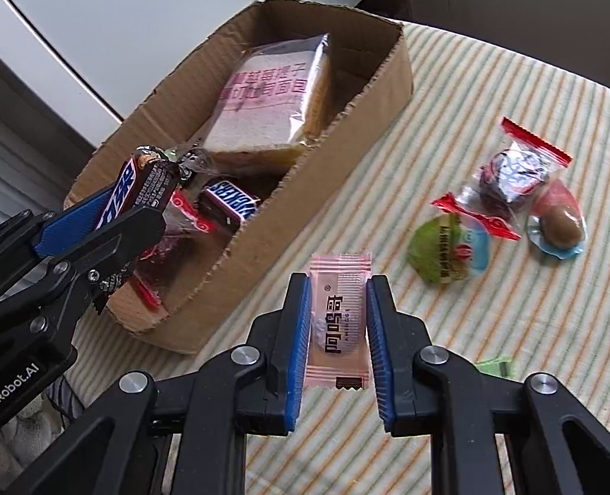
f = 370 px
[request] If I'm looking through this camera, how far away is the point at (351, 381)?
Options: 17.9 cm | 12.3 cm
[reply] 12.3 cm
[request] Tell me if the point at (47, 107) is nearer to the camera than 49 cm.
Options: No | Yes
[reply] Yes
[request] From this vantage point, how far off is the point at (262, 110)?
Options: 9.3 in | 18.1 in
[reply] 9.3 in
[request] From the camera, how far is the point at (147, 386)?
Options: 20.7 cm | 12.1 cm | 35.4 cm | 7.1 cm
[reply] 7.1 cm
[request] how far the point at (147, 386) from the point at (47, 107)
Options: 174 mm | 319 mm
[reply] 319 mm
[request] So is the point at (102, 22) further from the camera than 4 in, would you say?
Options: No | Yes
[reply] Yes
